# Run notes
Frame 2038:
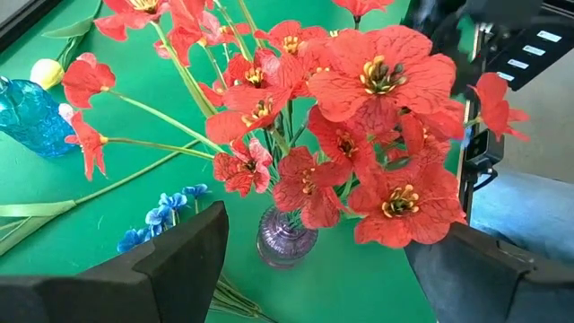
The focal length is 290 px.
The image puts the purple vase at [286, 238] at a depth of 27.0 centimetres.
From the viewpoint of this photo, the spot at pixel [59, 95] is 42.0 centimetres away.
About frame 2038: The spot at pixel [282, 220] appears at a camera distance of 26.6 centimetres.
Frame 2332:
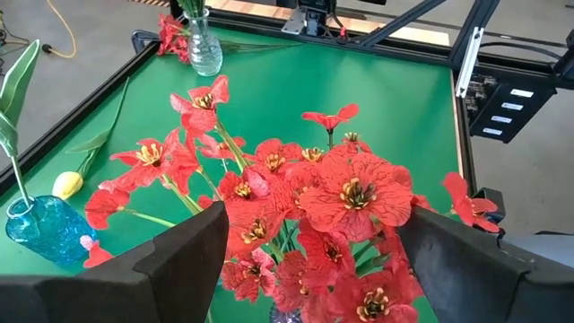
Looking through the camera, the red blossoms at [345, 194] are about 10.4 centimetres away.
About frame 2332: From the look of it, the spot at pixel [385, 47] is 74.1 centimetres from the camera.
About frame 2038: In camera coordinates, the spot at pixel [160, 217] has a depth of 33.1 centimetres.
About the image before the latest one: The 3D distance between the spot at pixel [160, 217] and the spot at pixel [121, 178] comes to 9.9 centimetres.
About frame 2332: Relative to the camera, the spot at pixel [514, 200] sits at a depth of 142.2 centimetres.
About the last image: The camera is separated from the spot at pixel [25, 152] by 50.0 centimetres.
